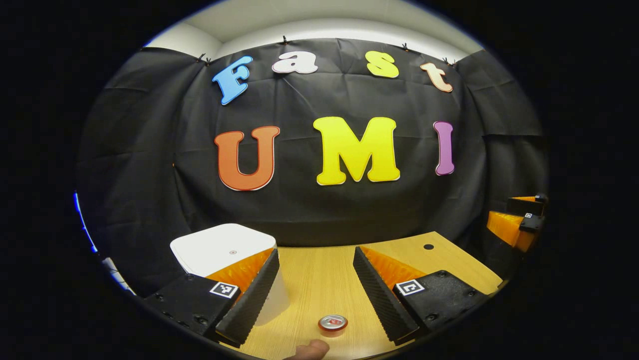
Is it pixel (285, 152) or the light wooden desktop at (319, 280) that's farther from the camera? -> That would be pixel (285, 152).
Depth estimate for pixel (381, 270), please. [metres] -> Estimated at 0.098 metres.
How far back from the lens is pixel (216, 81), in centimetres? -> About 57.6 centimetres.
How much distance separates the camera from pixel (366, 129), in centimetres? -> 58.7 centimetres from the camera.
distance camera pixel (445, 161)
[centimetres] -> I'd say 55.2 centimetres.
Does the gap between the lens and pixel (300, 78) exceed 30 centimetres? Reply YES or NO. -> YES
